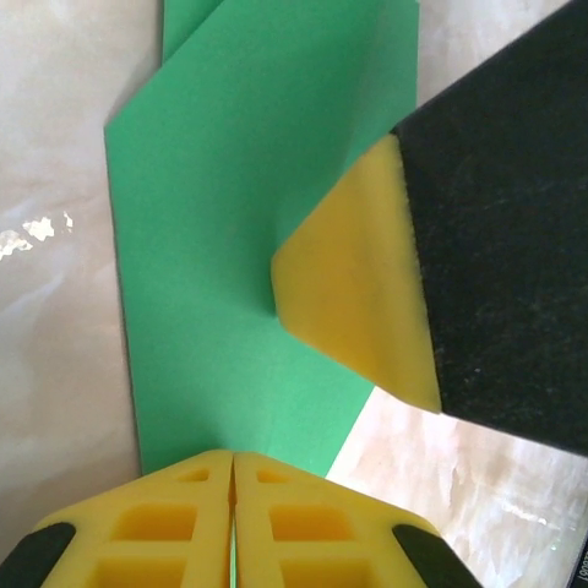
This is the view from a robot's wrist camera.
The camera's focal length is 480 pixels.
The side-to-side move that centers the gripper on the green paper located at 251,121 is 0.003 meters to the right.
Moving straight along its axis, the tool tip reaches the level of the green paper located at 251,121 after 0.036 meters.
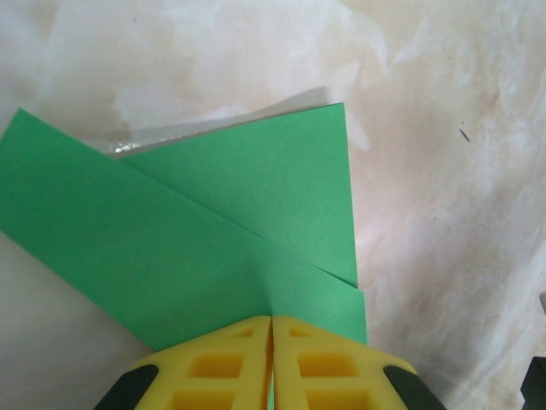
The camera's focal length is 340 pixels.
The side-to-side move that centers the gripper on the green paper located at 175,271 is 0.021 meters to the left.
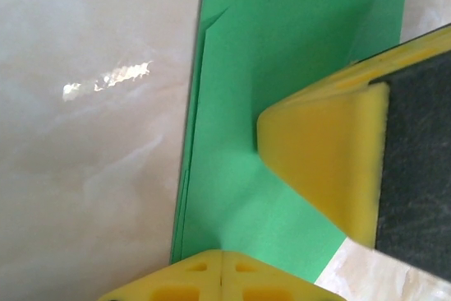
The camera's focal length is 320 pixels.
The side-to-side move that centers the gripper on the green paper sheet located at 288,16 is 0.019 meters to the right.
